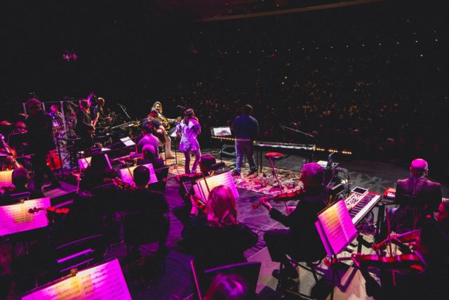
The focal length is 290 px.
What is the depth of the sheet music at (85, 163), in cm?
545.3
